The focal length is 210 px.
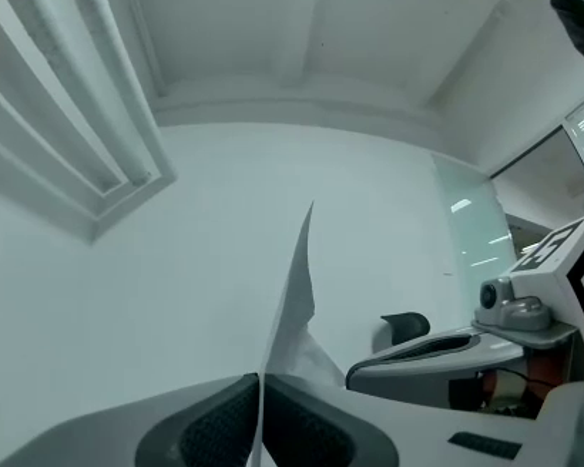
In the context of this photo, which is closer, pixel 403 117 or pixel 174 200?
pixel 174 200

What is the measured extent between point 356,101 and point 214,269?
6.978 ft

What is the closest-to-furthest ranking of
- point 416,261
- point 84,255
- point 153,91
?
point 84,255
point 416,261
point 153,91

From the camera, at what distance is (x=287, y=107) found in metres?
1.899

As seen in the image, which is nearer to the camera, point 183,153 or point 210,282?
point 210,282

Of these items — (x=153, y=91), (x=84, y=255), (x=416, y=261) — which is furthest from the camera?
(x=153, y=91)

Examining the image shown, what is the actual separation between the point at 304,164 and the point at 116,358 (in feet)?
5.700

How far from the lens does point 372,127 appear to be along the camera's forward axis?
6.509ft

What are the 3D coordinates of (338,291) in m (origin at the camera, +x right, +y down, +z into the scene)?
(0.277, 0.330, 1.229)

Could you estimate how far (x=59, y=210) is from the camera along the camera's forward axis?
31.30 inches

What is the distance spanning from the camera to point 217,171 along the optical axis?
1.403 metres

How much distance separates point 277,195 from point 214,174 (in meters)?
0.446

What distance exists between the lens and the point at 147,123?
0.900 m

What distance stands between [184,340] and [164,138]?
148.5 cm

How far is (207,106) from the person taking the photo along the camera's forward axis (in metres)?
1.784

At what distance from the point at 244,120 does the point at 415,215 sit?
155.1 centimetres

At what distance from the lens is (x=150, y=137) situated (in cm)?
97.9

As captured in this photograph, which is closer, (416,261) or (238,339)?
(238,339)

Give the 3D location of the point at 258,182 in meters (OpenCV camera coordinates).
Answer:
(-0.213, -0.337, 1.415)

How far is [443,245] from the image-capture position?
5.009ft

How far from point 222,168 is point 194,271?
28.71 inches

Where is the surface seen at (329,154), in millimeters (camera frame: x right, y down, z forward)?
(288, -594, 1632)

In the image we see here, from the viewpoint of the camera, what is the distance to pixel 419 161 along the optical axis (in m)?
1.832
